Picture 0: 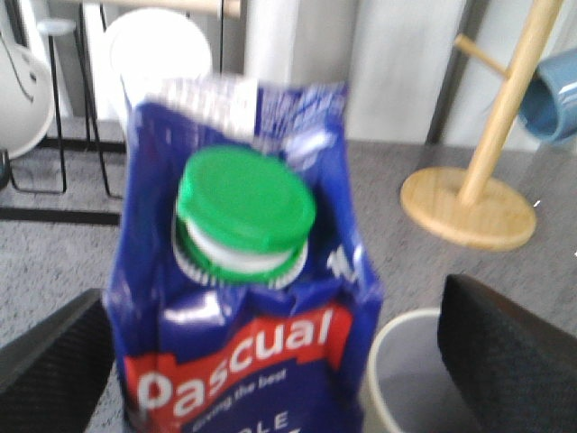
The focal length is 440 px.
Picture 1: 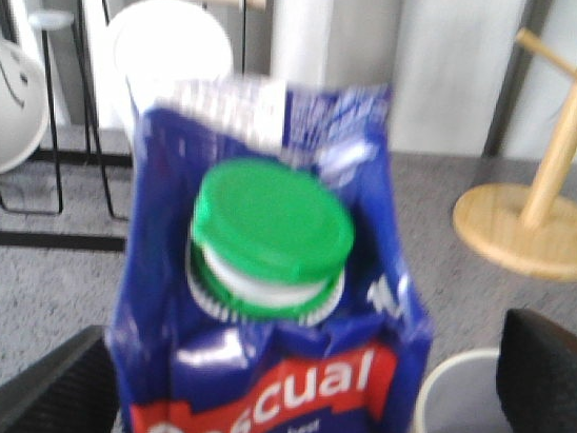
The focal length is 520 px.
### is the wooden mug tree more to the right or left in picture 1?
Right

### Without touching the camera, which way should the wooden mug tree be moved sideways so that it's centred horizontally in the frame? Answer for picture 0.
Left

